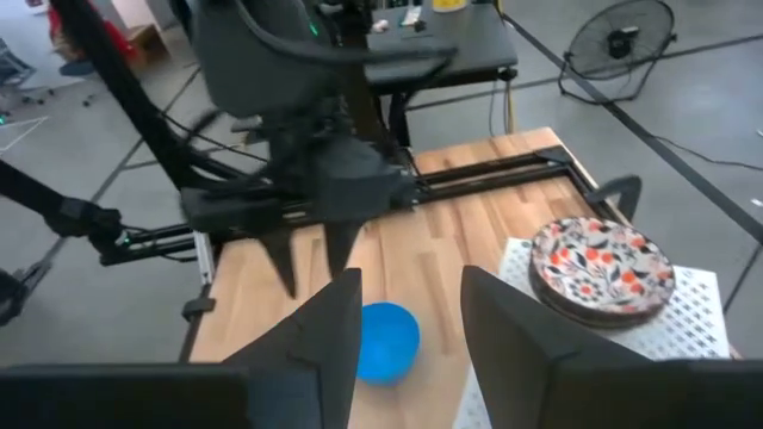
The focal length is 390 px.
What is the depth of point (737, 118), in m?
2.202
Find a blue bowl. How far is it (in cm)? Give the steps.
Pixel: (390, 339)
Opposite edges: (385, 385), (393, 304)
Size in the image = √((393 − 385)² + (385 − 304)²) = 81 px
Real size ≈ 11.8 cm
Depth = focal length × real size / size in the image = 390 × 11.8 / 81 = 56.8 cm
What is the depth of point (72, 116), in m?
4.241
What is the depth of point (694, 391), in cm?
3.7
